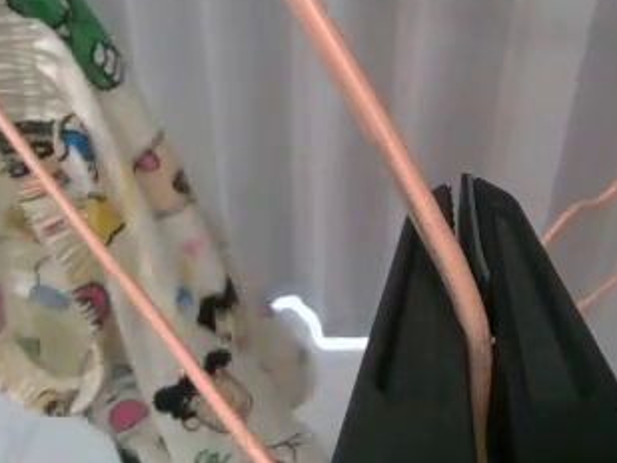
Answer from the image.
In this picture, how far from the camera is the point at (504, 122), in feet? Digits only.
3.4
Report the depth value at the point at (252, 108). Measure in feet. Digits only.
4.2
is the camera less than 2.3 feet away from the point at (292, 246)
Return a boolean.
False
